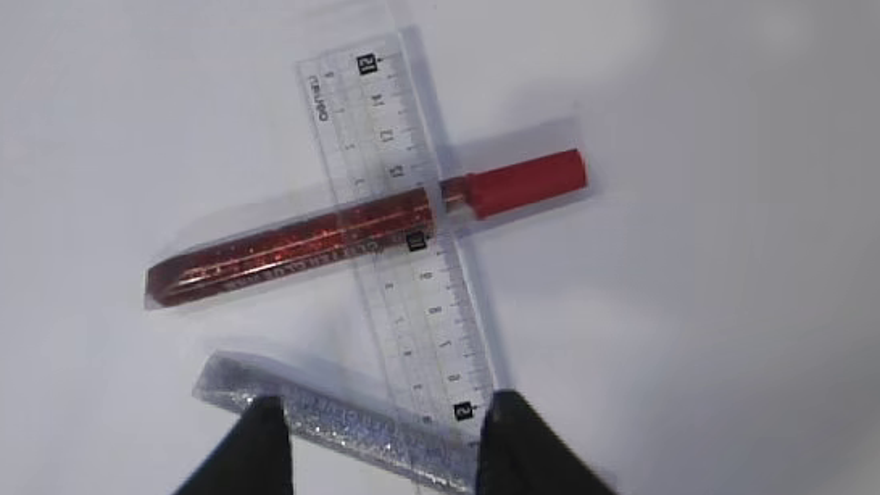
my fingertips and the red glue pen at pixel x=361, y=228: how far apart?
About 10.8 cm
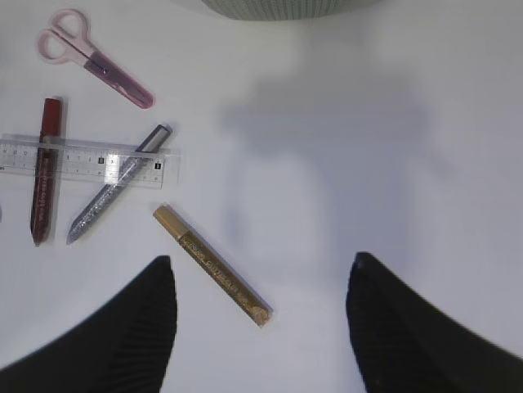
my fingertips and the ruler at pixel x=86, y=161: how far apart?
About 27.3 cm
